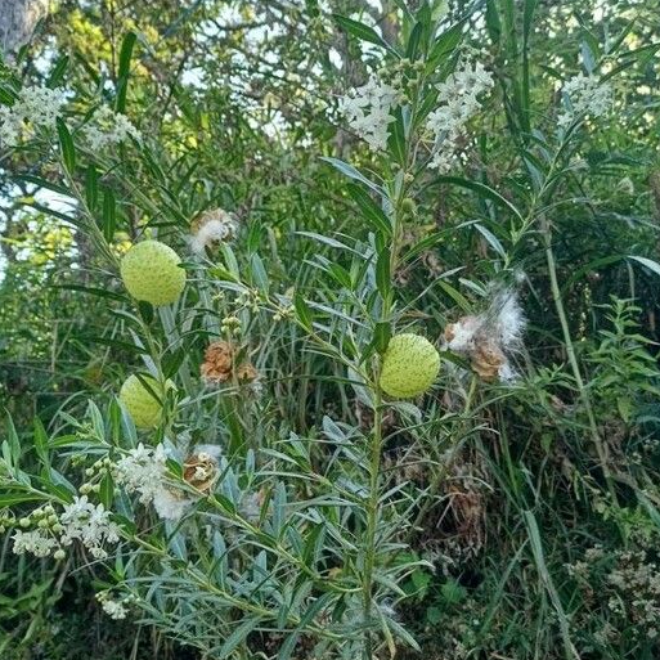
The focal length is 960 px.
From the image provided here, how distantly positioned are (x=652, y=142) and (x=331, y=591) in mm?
1333

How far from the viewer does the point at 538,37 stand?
221cm

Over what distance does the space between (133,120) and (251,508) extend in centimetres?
129

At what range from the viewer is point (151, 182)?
54.0 inches

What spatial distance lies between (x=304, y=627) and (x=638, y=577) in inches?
25.5

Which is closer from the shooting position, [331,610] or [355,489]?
[355,489]

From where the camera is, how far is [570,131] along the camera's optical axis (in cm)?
124

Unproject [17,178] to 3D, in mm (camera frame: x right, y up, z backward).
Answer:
(-403, 196, -1228)

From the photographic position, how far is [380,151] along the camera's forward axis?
3.57 ft

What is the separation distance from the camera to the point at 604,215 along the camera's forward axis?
1886 mm

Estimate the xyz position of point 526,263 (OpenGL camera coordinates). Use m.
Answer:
(0.38, 0.13, -1.84)

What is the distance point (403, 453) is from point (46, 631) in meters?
0.87

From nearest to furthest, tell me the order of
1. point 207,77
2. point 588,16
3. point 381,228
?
point 381,228, point 588,16, point 207,77

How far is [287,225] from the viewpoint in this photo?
2.11 m

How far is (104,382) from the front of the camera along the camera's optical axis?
2242mm

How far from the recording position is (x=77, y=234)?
7.83 ft

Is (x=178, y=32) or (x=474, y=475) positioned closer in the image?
(x=474, y=475)

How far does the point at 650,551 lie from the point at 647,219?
61 centimetres

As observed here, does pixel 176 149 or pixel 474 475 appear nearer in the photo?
pixel 474 475

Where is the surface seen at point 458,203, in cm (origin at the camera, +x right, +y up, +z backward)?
(26, 26, -197)

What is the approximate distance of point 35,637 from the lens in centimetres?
202

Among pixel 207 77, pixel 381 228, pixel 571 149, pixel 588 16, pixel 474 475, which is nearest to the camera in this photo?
pixel 381 228

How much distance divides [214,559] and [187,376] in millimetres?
354
